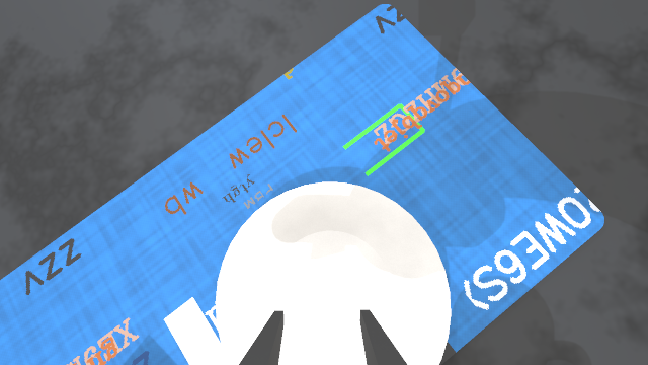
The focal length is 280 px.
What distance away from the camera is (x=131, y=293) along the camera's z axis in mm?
220

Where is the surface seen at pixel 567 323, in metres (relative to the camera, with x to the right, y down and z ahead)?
(0.173, 0.100, 0.198)

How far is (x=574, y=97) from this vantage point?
0.230 meters

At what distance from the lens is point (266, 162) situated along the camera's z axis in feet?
0.768

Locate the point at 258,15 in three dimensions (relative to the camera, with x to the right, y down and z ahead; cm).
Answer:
(-6.3, -15.9, 26.7)

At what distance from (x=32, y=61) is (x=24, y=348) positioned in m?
0.260

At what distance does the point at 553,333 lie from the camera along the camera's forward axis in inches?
7.76

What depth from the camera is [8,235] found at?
0.240m

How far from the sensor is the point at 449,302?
184mm

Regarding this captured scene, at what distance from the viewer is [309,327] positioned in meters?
0.203

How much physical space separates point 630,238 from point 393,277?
0.177 meters

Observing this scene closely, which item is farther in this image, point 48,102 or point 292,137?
point 48,102

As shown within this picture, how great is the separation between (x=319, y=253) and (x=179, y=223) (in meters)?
0.118

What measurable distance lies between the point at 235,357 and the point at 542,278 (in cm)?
22.3

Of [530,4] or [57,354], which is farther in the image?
[530,4]

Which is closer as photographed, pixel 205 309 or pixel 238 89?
pixel 205 309

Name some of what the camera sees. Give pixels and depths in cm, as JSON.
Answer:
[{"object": "plate", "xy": [333, 277], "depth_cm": 20.8}]

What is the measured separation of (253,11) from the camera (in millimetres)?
268
